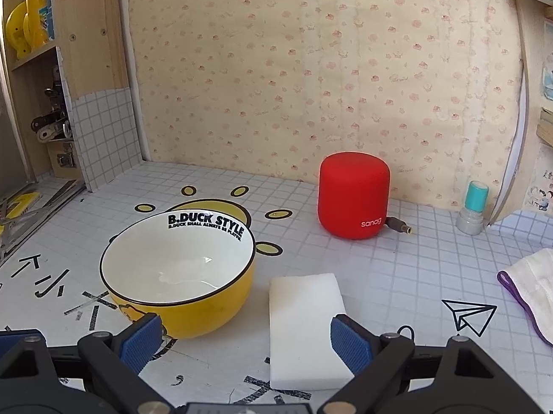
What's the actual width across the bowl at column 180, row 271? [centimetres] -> around 10.7 centimetres
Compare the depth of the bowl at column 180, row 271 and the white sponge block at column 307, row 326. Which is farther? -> the bowl
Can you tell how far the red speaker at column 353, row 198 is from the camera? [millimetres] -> around 303 millimetres
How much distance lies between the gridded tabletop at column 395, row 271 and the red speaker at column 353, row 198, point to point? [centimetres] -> around 8.5 centimetres
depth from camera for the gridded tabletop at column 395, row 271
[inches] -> around 11.4 inches
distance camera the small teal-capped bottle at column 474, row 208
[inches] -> around 12.4 inches
